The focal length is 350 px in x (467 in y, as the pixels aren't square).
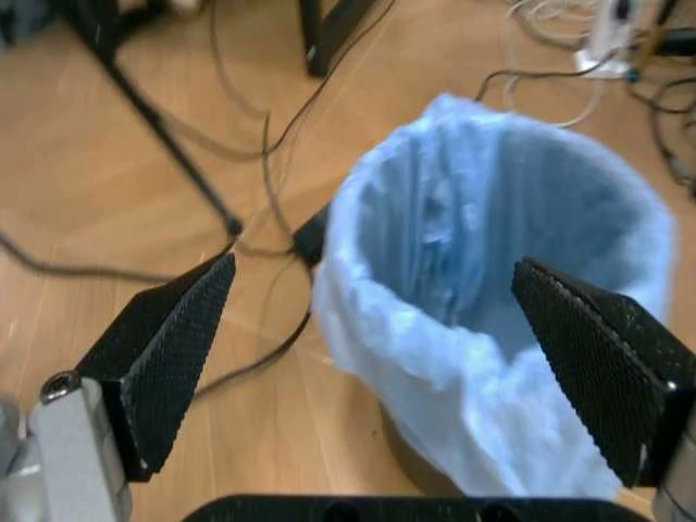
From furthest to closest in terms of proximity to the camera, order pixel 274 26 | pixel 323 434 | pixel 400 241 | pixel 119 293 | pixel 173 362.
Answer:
pixel 274 26 → pixel 119 293 → pixel 323 434 → pixel 400 241 → pixel 173 362

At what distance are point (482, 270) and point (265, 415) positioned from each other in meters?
0.308

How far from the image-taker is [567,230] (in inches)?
12.59

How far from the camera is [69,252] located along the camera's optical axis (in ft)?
2.288

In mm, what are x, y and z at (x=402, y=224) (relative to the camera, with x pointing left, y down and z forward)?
(-59, -30, 367)

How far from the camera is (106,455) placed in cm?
7.2

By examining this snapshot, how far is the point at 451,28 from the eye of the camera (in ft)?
3.512

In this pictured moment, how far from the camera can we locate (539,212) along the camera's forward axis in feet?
1.117

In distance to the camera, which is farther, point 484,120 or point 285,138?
point 285,138

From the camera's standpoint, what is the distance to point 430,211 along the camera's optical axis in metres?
0.368

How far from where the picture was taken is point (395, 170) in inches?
13.28

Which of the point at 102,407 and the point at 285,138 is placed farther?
the point at 285,138

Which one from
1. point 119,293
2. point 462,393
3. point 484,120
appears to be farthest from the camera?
point 119,293

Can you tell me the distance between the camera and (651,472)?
0.075 metres

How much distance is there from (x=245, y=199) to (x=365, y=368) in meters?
0.539

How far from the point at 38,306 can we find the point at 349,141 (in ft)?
2.105

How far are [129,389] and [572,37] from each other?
1.197 meters

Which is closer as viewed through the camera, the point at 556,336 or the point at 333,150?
the point at 556,336

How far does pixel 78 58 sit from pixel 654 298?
1698mm

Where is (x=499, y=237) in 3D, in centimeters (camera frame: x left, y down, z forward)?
(-16.6, -2.0, 38.1)

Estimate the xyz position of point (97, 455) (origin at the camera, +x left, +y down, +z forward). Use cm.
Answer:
(4.5, 2.6, 6.2)

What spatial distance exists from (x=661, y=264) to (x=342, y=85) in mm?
846

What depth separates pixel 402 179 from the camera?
346mm
